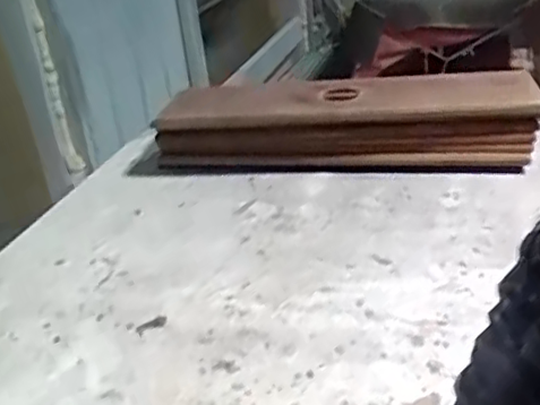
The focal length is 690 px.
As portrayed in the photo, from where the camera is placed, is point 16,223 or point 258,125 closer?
point 258,125

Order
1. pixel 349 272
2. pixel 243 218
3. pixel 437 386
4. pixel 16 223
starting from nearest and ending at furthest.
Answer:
pixel 437 386 → pixel 349 272 → pixel 243 218 → pixel 16 223

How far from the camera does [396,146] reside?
3.943ft

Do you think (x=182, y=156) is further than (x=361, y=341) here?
Yes

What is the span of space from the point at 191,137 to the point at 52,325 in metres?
0.470

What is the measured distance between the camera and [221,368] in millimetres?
768

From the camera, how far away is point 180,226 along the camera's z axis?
1.078 m

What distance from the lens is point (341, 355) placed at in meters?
0.752

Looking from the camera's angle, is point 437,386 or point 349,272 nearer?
point 437,386

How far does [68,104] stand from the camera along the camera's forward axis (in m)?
2.064

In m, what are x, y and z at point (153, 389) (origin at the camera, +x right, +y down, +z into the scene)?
(-0.127, 0.205, 0.748)

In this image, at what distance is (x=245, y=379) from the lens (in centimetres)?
74.7

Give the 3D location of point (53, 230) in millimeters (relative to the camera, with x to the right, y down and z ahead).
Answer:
(-338, 43, 1066)

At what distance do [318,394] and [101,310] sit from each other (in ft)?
1.016

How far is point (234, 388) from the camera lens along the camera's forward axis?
28.96 inches

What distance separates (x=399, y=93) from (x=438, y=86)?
71 mm

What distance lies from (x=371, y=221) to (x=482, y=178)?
207 millimetres

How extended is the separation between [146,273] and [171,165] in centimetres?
31.9

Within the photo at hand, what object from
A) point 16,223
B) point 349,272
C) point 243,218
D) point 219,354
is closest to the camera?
point 219,354

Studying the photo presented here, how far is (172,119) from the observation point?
1176 millimetres

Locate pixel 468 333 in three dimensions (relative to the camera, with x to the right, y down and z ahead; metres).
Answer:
(0.219, 0.144, 0.762)

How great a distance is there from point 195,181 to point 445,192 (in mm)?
425

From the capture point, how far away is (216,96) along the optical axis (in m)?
1.260
